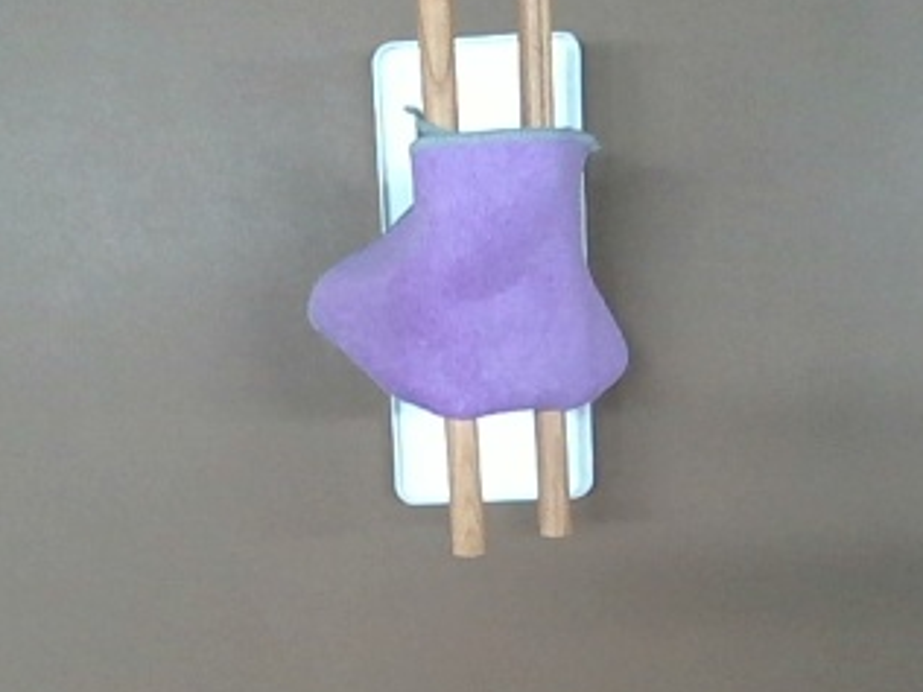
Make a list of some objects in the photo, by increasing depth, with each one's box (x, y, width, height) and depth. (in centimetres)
1. purple cloth: [310, 128, 318, 292], 47.0 cm
2. white rectangular tray: [371, 32, 222, 473], 57.7 cm

